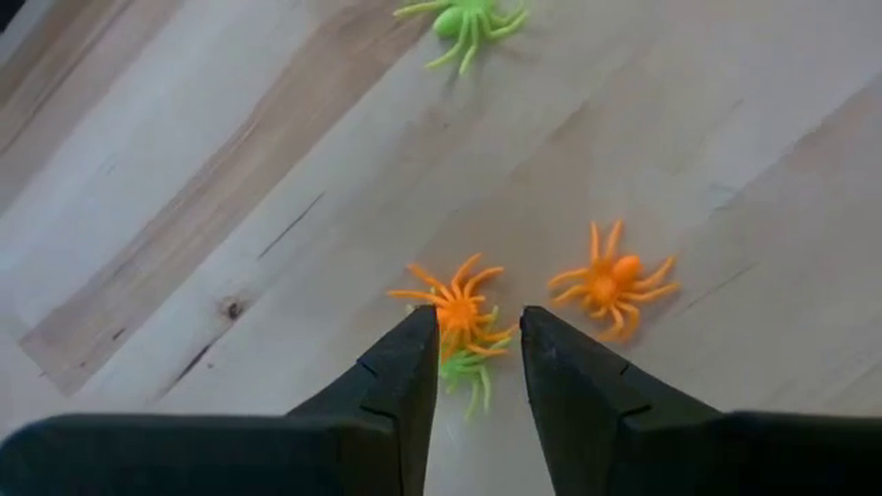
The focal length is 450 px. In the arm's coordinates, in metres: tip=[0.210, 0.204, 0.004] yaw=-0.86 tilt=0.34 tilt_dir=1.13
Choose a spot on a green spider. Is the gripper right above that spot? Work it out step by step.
Green spider: at (455, 365)
Spot straight below the gripper: (487, 319)
Error right in the picture ≈ -0.009 m
Error up in the picture ≈ -0.013 m
Picture right, in the arm's axes = (cos(yaw), sin(yaw)) = (cos(-0.86), sin(-0.86)) = (0.652, -0.758)
Picture up, in the arm's axes = (-sin(yaw), cos(yaw)) = (0.758, 0.652)
Move = error right * picture right + error up * picture up = -0.009 * (0.652, -0.758) + (-0.013) * (0.758, 0.652) = (-0.016, -0.002) m
New position = tip + move = (0.210, 0.204) + (-0.016, -0.002) = (0.194, 0.202) m
Length of the move = sqrt((-0.016)^2 + (-0.002)^2) = 0.016 m
Lined up (within 0.02 m)? 0.016 < 0.02, so yes
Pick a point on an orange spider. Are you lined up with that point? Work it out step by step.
Orange spider: at (454, 306)
Spot straight below the gripper: (487, 319)
Error right in the picture ≈ -0.009 m
Error up in the picture ≈ 0.004 m
Picture right, in the arm's axes = (cos(yaw), sin(yaw)) = (cos(-0.86), sin(-0.86)) = (0.652, -0.758)
Picture up, in the arm's axes = (-sin(yaw), cos(yaw)) = (0.758, 0.652)
Move = error right * picture right + error up * picture up = -0.009 * (0.652, -0.758) + 0.004 * (0.758, 0.652) = (-0.003, 0.009) m
New position = tip + move = (0.210, 0.204) + (-0.003, 0.009) = (0.207, 0.213) m
Length of the move = sqrt((-0.003)^2 + 0.009^2) = 0.009 m
Lined up (within 0.02 m)? 0.009 < 0.02, so yes
